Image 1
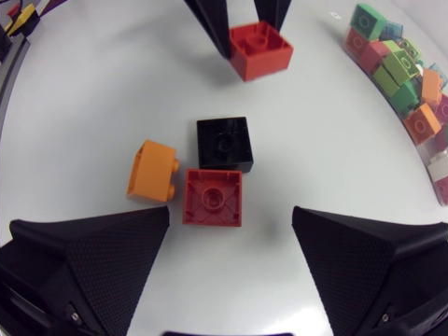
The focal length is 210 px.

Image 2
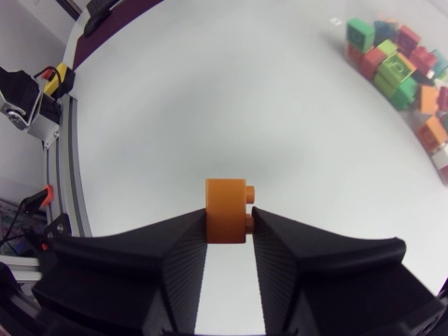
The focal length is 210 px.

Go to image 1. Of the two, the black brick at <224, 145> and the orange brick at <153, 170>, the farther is the black brick.
